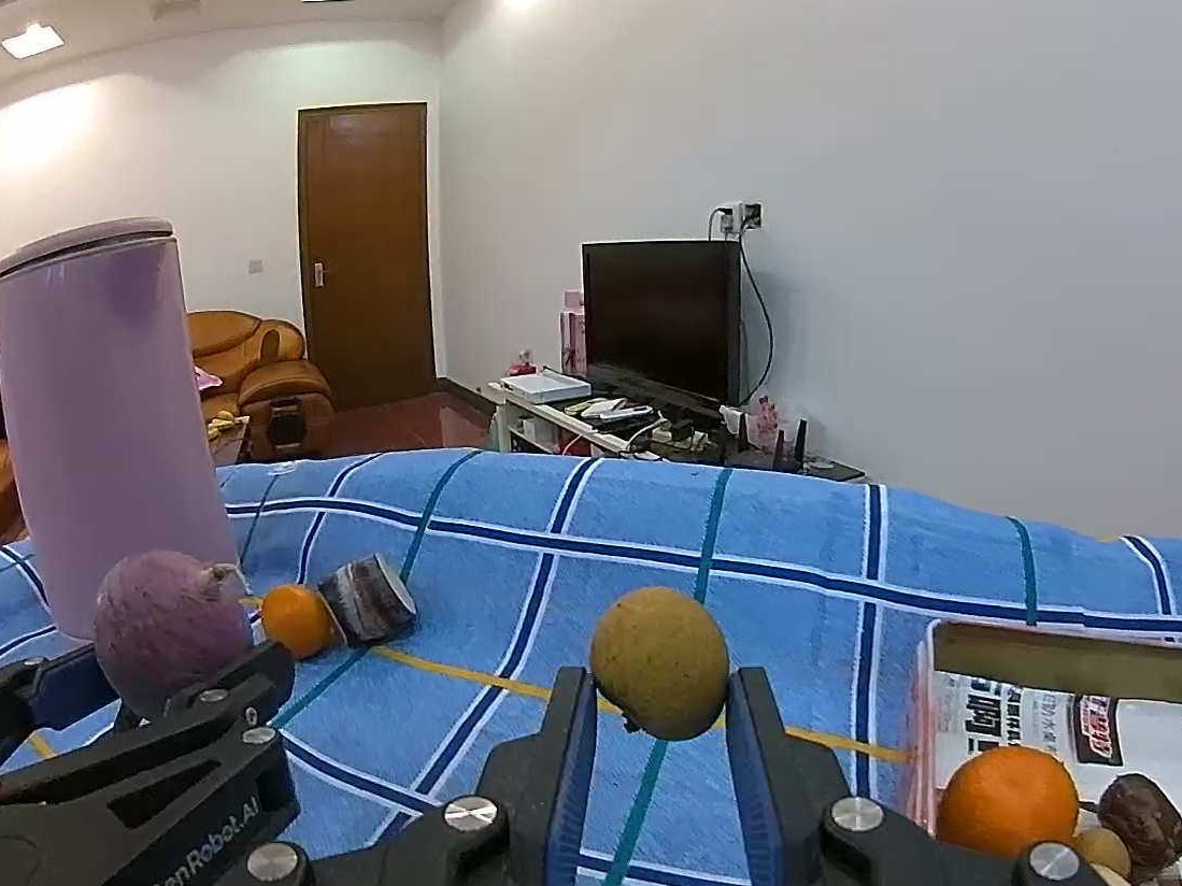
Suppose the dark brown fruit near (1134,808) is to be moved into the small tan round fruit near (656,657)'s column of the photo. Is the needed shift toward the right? no
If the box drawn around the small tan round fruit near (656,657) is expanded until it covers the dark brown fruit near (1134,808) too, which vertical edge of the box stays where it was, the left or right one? left
